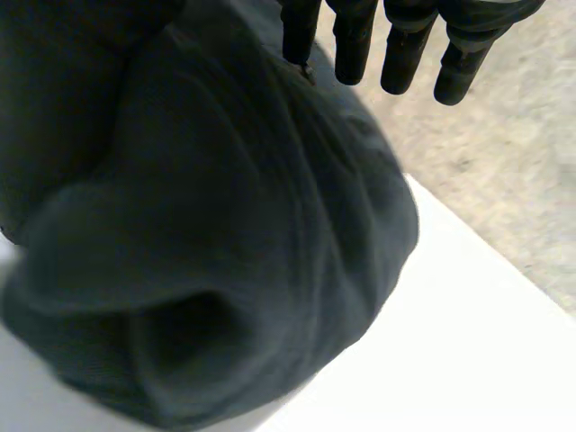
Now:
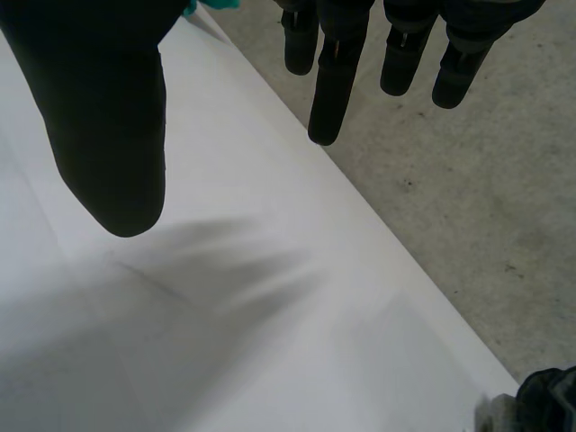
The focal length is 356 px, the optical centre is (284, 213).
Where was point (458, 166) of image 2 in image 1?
[516, 139]
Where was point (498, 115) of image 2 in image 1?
[555, 81]
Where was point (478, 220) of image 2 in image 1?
[544, 190]
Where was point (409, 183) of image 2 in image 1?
[465, 162]
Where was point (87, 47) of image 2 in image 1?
on the gripper
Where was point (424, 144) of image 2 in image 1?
[476, 121]
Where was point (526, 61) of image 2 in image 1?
out of view
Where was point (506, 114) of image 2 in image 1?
[564, 79]
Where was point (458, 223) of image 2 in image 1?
[523, 196]
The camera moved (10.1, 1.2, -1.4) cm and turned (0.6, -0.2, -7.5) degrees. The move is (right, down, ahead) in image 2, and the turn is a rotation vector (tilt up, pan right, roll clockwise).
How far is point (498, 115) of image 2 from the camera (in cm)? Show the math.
In image 1: (555, 81)
Lens distortion: small
Without the rotation = (555, 81) rotated by (-0.6, 0.2, 7.5) degrees = (571, 121)
Parallax in x = 571 - 498 = 73 px
Pixels from centre = 571 - 284 = 287 px
Depth = (focal length * move right - pixels from centre * move ahead) / parallax = (356 * 10.1 - 287 * (-1.4)) / 73 = (3595.6 - (-401.8)) / 73 = 3997.4 / 73 = 54.8 cm
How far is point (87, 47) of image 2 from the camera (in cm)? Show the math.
In image 1: it moves with the camera, so can't triangulate
Depth by eye ≈ 5.8 cm
